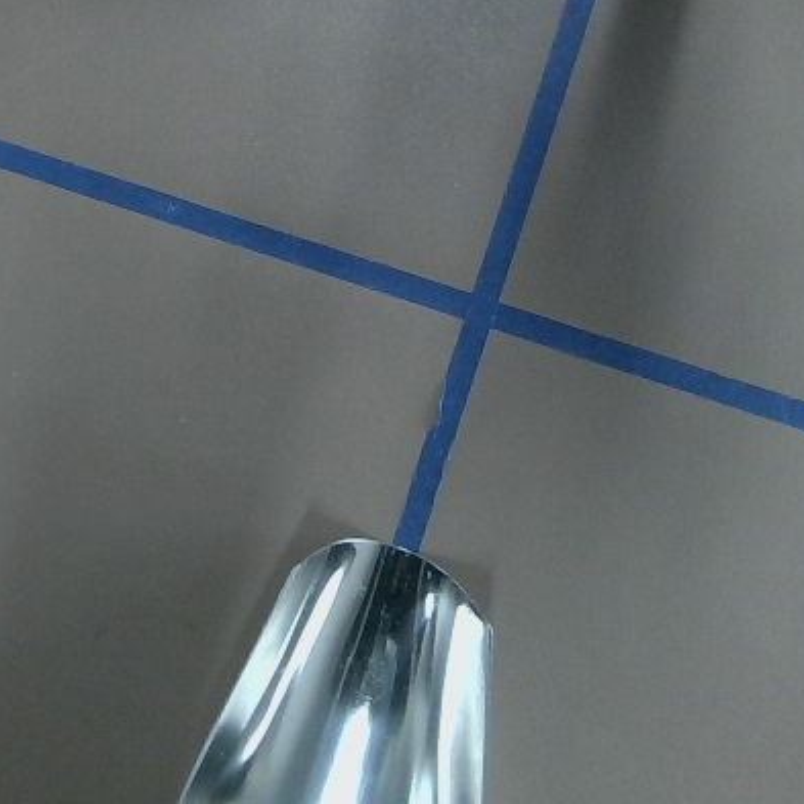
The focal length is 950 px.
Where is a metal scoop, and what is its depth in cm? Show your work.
Position in the image: (359, 700)
Opposite edges: (242, 672), (489, 672)
Apparent size = 489 − 242 = 247 px
Real size ≈ 8.4 cm
Distance from the camera = focal length × real size ÷ apparent size = 950 × 8.4 ÷ 247 = 32.3 cm
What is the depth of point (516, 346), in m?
0.340
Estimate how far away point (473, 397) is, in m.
0.338
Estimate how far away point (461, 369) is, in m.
0.339
